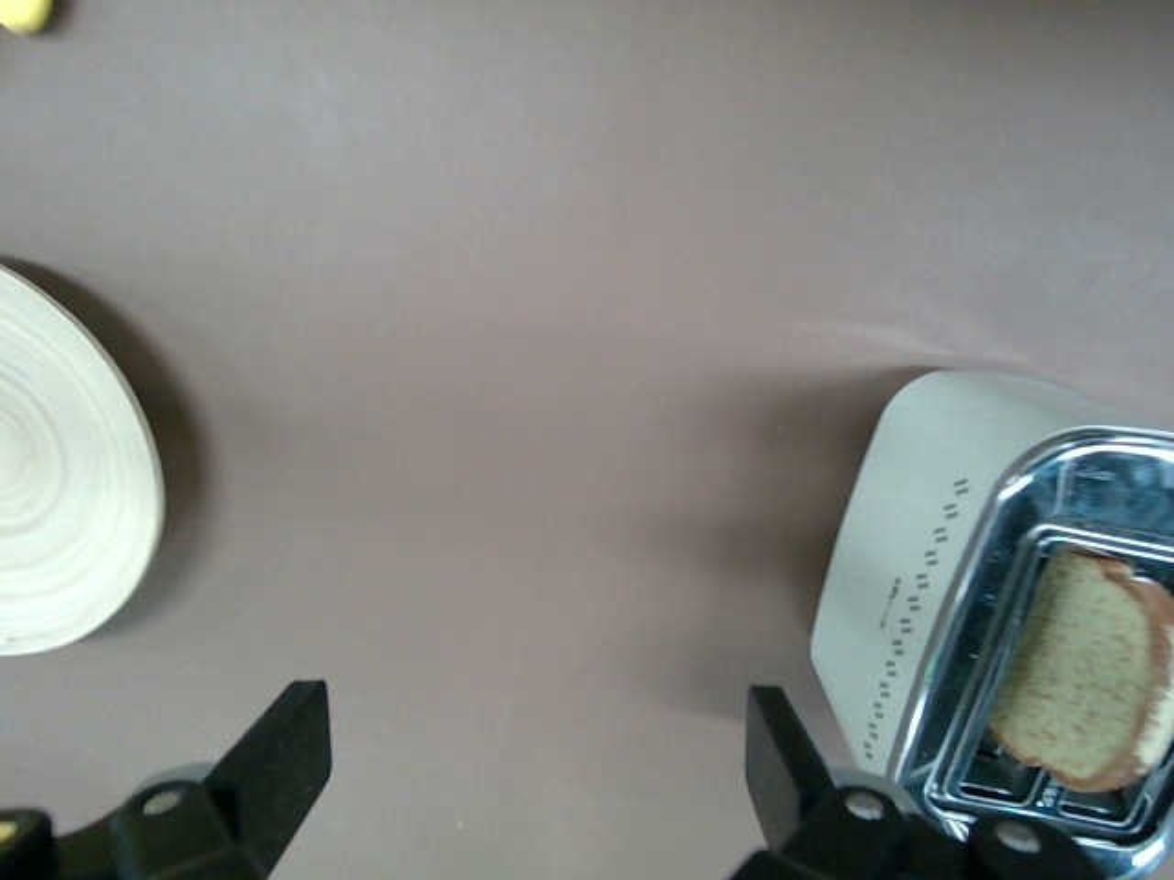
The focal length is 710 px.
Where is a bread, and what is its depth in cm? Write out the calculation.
Position in the image: (1086, 677)
Edge pixels: (1055, 782), (1141, 577)
Size in the image = √((1141 − 1055)² + (782 − 577)²) = 222 px
True size ≈ 10.2 cm
Distance = focal length × true size / size in the image = 710 × 10.2 / 222 = 32.6 cm
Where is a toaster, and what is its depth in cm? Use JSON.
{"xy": [899, 552], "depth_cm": 39.5}
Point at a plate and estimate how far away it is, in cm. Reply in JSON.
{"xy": [55, 484], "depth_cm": 51.0}
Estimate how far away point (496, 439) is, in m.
0.505
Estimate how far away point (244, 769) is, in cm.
11.5
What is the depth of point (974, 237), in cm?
45.4
